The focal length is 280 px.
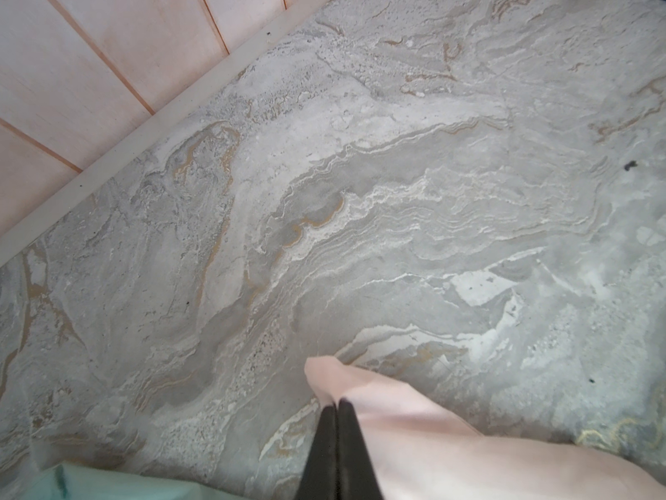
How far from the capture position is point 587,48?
8.01 inches

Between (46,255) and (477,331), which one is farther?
(46,255)

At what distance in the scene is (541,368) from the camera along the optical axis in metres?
0.157

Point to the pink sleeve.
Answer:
(421, 434)

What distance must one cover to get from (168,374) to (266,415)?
0.062 m

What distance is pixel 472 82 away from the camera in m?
0.201

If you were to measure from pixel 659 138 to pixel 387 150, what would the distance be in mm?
181

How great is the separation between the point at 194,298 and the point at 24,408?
111mm

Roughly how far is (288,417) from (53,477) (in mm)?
114

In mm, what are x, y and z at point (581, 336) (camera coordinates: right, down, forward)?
(145, 47, 160)

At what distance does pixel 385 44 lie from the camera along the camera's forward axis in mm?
211

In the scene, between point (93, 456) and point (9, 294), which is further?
point (9, 294)

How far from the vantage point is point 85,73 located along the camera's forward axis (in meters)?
0.187

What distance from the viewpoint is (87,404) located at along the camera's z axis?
0.164 m

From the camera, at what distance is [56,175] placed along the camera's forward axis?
0.700 ft

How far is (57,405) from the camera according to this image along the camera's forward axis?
0.164m

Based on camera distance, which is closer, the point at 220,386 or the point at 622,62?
the point at 220,386

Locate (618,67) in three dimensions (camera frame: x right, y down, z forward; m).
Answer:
(0.203, -0.121, 0.199)
